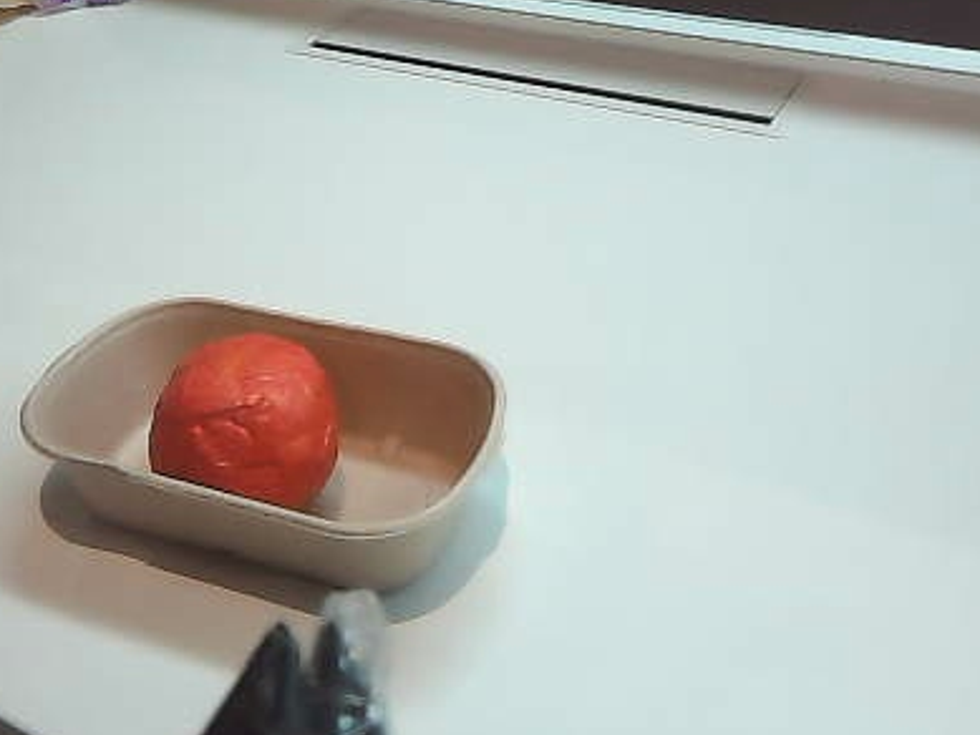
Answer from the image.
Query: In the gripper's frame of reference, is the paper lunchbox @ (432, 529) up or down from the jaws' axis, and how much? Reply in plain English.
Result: Move 224mm down.
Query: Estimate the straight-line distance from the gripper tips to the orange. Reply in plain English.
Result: I'd put it at 328mm.
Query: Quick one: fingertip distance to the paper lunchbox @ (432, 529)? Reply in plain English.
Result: Around 312mm to the paper lunchbox.
